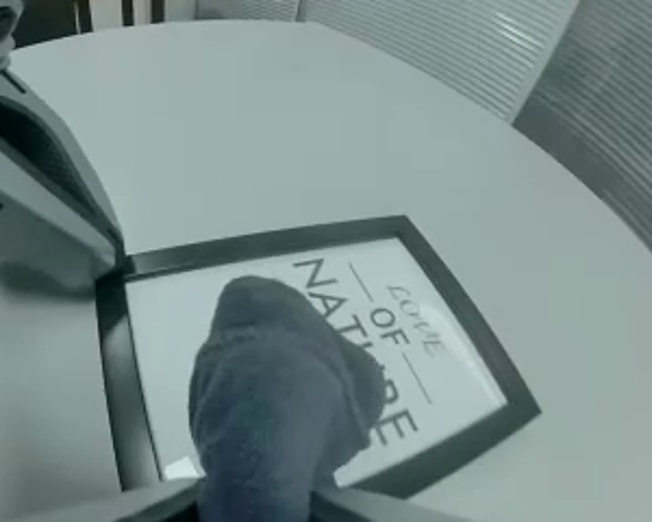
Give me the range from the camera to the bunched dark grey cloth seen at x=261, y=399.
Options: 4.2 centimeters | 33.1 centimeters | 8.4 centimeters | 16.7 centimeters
8.4 centimeters
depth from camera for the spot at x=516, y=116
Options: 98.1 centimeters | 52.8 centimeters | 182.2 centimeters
98.1 centimeters
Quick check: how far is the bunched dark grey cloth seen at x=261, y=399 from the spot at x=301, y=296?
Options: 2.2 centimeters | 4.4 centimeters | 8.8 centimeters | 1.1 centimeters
4.4 centimeters
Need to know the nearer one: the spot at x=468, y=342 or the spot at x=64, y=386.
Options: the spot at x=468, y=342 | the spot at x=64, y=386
the spot at x=64, y=386
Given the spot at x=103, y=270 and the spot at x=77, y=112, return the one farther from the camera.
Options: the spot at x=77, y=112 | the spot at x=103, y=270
the spot at x=77, y=112
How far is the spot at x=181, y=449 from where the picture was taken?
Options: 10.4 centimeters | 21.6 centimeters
10.4 centimeters
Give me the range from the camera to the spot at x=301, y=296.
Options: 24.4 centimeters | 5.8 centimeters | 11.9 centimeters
11.9 centimeters
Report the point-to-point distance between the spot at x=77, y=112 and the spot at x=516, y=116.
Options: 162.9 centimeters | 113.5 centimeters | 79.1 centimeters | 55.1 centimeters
113.5 centimeters
